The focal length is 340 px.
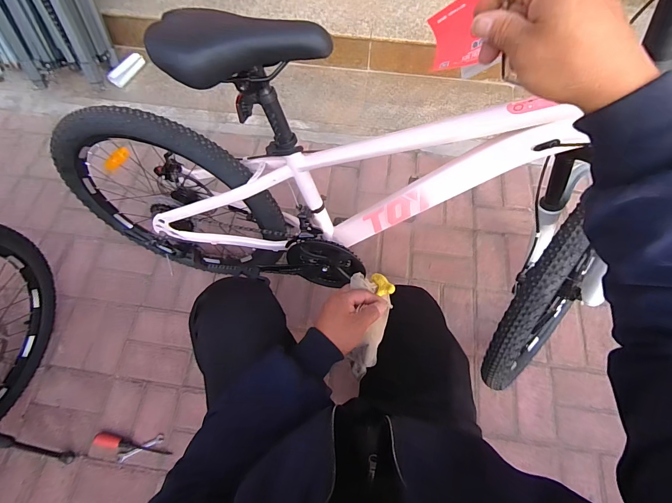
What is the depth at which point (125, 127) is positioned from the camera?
0.618m

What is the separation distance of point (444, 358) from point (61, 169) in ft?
2.943

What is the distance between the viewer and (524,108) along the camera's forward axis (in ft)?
1.462

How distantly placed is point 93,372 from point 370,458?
0.901 m

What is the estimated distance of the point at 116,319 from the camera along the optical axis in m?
0.995

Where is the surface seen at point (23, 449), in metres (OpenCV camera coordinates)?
(-0.725, 0.462, 0.799)

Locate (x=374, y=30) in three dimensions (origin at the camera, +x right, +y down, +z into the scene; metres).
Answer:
(0.146, -0.841, 1.306)

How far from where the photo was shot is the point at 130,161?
0.738 m

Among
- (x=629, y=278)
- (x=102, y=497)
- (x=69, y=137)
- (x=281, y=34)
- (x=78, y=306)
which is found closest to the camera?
(x=629, y=278)

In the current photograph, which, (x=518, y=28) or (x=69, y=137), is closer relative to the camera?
(x=518, y=28)

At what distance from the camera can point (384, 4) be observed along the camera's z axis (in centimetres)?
136.3

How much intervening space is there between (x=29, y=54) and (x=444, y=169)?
153.2 cm

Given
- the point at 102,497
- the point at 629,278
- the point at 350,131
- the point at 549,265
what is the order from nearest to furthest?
1. the point at 629,278
2. the point at 549,265
3. the point at 102,497
4. the point at 350,131

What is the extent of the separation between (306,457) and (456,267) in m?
0.885

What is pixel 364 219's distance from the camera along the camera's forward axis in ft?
2.287

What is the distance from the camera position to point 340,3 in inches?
53.49

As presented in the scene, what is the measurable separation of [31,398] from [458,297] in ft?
3.850

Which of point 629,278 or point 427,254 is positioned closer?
point 629,278

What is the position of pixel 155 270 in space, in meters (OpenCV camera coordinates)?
(-0.561, 0.060, 1.069)

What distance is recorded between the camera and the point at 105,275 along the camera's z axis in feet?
3.454

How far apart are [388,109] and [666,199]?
1260 millimetres

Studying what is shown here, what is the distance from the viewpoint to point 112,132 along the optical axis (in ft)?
2.079

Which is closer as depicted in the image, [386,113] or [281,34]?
[281,34]
